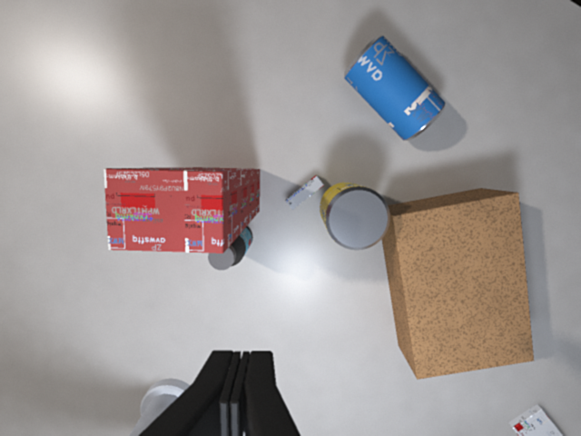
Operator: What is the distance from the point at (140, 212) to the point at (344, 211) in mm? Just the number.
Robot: 216
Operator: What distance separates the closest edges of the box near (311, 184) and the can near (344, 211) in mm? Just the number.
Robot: 9
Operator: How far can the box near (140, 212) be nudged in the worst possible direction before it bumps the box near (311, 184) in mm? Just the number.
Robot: 37
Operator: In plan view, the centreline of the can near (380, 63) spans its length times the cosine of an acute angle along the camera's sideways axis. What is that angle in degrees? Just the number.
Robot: 44
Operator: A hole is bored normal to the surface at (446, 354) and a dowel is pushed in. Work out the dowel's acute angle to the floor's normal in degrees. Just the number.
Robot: 0
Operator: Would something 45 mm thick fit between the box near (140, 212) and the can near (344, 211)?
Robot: yes
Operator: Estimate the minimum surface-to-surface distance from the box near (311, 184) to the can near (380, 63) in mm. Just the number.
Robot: 114
